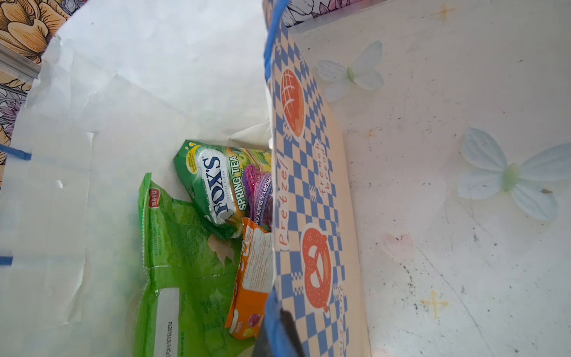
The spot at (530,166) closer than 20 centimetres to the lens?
no
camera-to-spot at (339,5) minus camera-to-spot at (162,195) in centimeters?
21.7 centimetres
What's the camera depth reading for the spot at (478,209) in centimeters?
27.9 centimetres
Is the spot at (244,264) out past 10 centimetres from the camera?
yes
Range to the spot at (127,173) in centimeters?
22.5 centimetres
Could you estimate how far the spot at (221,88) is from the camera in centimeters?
24.3 centimetres
